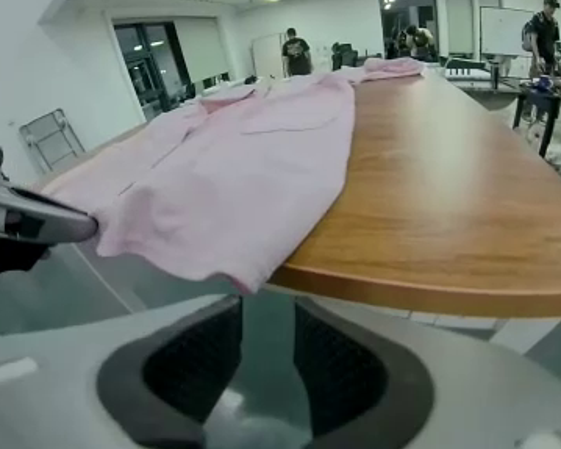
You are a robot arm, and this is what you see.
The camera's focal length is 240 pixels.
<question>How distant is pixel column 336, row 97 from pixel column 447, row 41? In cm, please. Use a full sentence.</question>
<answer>Measured point to point, pixel column 447, row 41 and pixel column 336, row 97 are 725.1 cm apart.</answer>
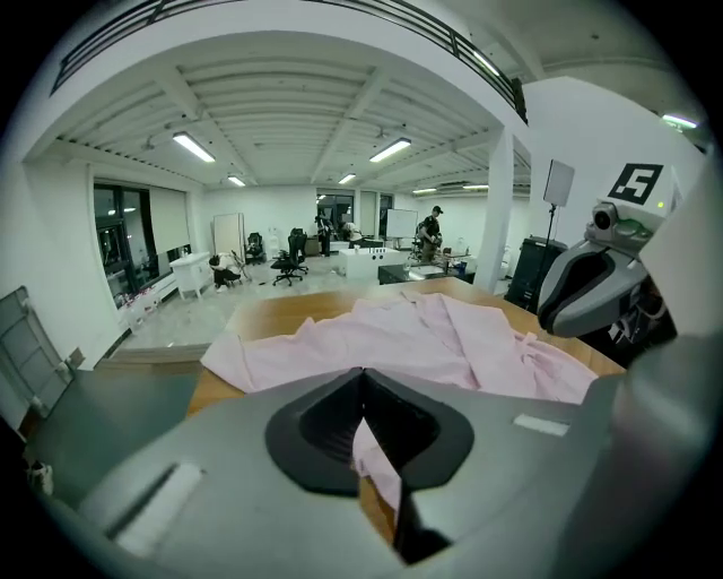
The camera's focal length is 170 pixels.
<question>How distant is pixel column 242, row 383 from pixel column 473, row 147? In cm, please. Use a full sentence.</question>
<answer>Measured point to point, pixel column 473, row 147 and pixel column 242, row 383 are 367.8 cm apart.</answer>
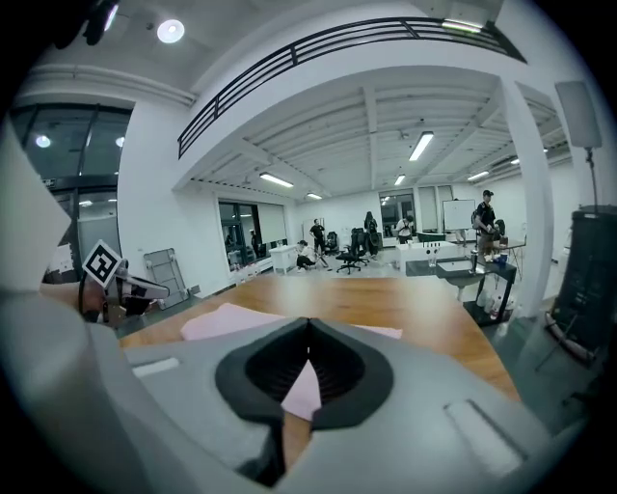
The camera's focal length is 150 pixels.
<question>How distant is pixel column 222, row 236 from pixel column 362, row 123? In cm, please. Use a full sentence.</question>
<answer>Measured point to point, pixel column 362, row 123 and pixel column 222, row 236 are 403.8 cm apart.</answer>
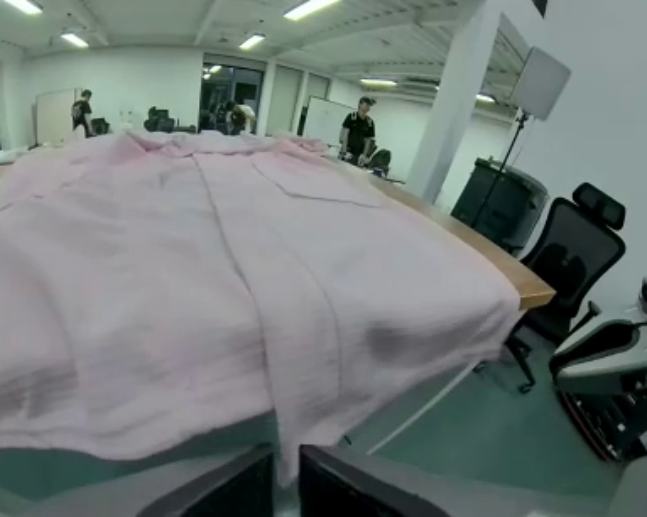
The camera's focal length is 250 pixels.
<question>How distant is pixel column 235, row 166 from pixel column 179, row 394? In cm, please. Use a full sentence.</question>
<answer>Measured point to point, pixel column 179, row 394 and pixel column 235, row 166 are 34.6 cm apart.</answer>
